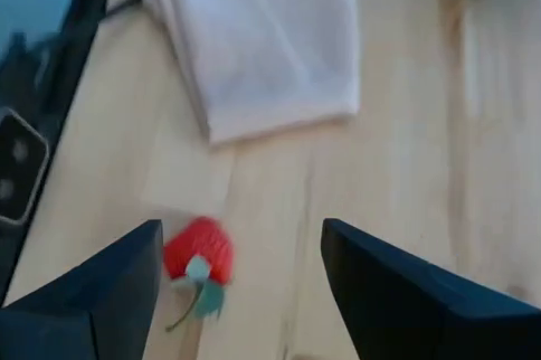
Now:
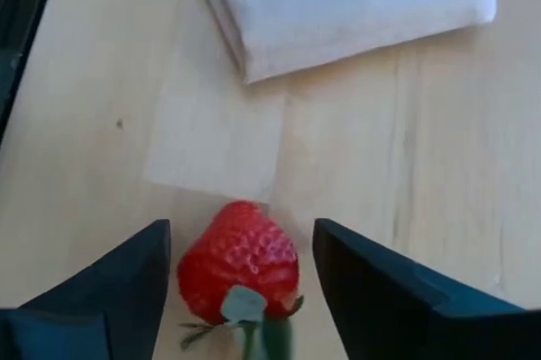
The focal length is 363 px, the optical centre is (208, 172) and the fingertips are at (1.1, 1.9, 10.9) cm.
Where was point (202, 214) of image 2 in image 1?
[177, 222]
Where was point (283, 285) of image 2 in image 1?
[221, 267]
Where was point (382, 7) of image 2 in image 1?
[293, 98]
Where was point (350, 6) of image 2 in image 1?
[275, 96]
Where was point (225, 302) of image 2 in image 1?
[188, 266]
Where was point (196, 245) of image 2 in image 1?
[173, 240]
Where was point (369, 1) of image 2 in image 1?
[284, 97]
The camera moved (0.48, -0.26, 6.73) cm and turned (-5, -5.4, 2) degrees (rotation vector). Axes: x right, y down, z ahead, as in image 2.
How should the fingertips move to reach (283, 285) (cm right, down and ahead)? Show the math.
Match in image 1: (221, 267)
Lens distortion: small
Corrected for the turn = (221, 267) rotated by (5, 5.4, -2) degrees = (258, 233)
Shift in y = 233 − 285 = -52 px
Pixels from centre = 233 − 172 = 61 px
Depth = (focal length × move down − pixels from centre × move ahead) ÷ shift = (363 × (-0.26) − 61 × 6.73) ÷ (-52) = (-94.38 − 410.53) ÷ (-52) = -504.91 ÷ (-52) = 9.7 cm
Right of the camera = (x − centre x) × depth ÷ focal length = (283 − 208) × 9.7 ÷ 363 = 2.0 cm
Down from the camera = (y − centre y) × depth ÷ focal length = (285 − 172) × 9.7 ÷ 363 = 3.0 cm
Offset = (right, down, depth) − fingertips = (2.0, 3.0, 9.7) − (1.1, 1.9, 10.9) = (0.9, 1.1, -1.2) cm
If I closed now, would that point be between the fingertips? yes
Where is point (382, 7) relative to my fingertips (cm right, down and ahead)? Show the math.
Match in image 1: (293, 98)
Lens distortion: small
Corrected for the turn = (293, 98) rotated by (5, 5.4, -2) degrees = (329, 58)
Shift in x = 329 − 382 = -53 px
Pixels from centre = 329 − 208 = 121 px
Depth = (focal length × move right − pixels from centre × move ahead) ÷ shift = (363 × 0.48 − 121 × 6.73) ÷ (-53) = (174.24 − 814.33) ÷ (-53) = -640.09 ÷ (-53) = 12.1 cm
Right of the camera = (x − centre x) × depth ÷ focal length = (382 − 208) × 12.1 ÷ 363 = 5.8 cm
Down from the camera = (y − centre y) × depth ÷ focal length = (7 − 172) × 12.1 ÷ 363 = -5.5 cm
Offset = (right, down, depth) − fingertips = (5.8, -5.5, 12.1) − (1.1, 1.9, 10.9) = (4.7, -7.4, 1.2) cm
If I closed now, would that point be between the fingertips? no
